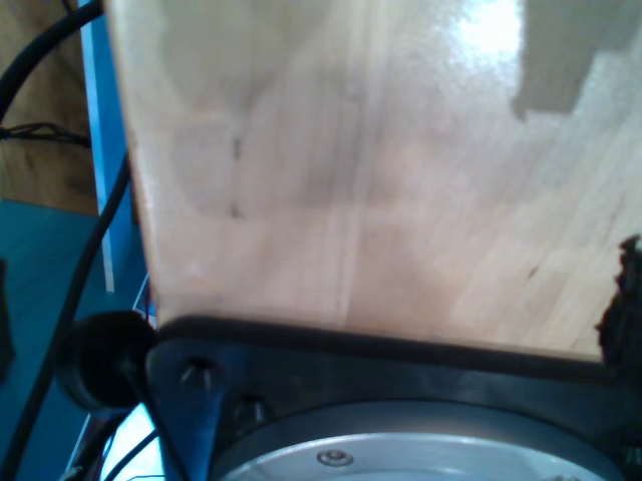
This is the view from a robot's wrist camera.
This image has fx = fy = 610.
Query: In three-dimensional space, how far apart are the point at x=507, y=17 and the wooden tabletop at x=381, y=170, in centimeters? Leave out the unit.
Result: 3.1
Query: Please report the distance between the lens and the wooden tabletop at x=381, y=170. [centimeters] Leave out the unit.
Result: 10.7
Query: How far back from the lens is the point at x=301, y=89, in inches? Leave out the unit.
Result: 3.9
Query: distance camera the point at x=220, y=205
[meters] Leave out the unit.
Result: 0.115
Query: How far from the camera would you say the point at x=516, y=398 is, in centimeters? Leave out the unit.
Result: 13.8
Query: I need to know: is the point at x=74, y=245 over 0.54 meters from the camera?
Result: Yes
